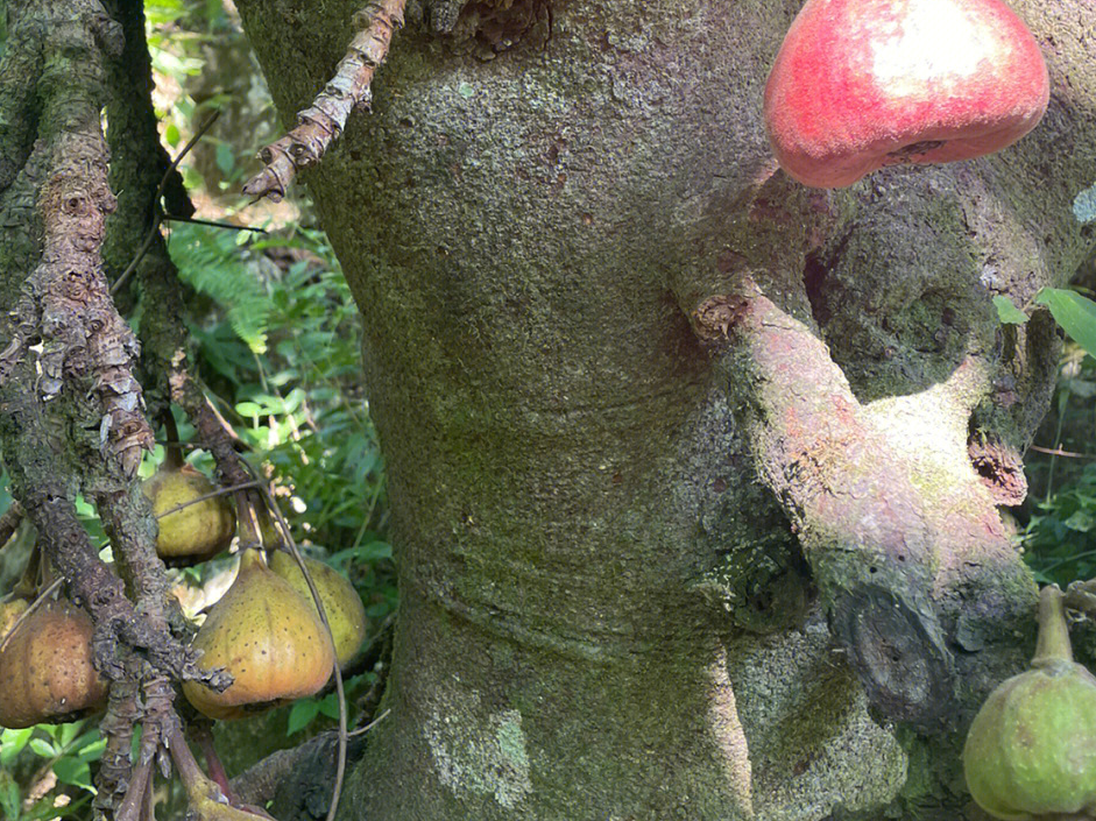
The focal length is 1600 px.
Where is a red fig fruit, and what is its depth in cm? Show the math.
Pixel: (900, 64)
Endpoints: (765, 104), (1024, 27)
Size in pixels = √((1024 − 765)² + (104 − 27)²) = 270 px
Physical size ≈ 6.7 cm
Distance = focal length × physical size / size in pixels = 1600 × 6.7 / 270 = 39.7 cm
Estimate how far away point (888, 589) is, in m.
0.40
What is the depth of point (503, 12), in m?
0.47
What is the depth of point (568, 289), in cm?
48.9
